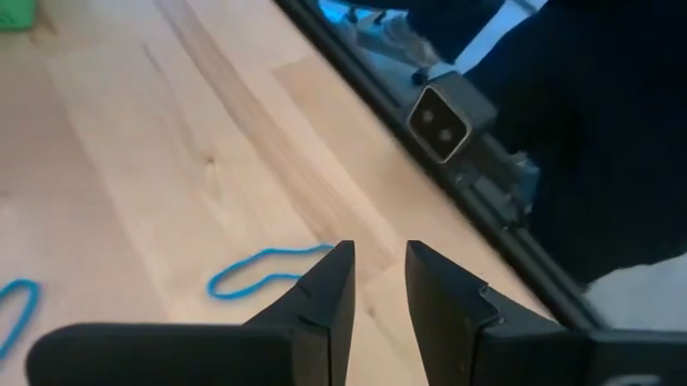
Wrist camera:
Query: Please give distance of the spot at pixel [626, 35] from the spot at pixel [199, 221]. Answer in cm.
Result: 71.2 centimeters.
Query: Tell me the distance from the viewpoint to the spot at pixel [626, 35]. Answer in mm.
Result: 566 millimeters.
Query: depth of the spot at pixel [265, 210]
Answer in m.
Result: 0.226 meters.
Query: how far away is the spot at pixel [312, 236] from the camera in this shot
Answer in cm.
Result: 22.2 centimeters.
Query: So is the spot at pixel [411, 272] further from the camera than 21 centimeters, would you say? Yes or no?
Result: No.
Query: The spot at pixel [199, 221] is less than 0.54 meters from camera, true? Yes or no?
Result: Yes.
